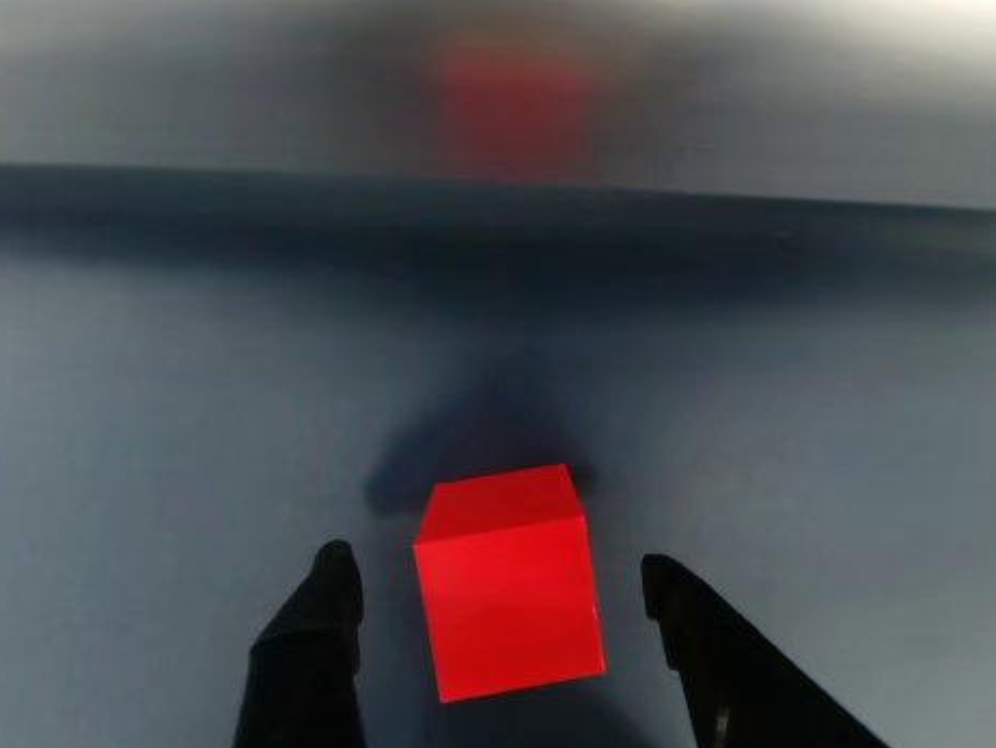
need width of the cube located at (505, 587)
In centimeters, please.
I'd say 3.3 cm.
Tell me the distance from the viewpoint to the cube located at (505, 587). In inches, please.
Estimated at 4.1 in.
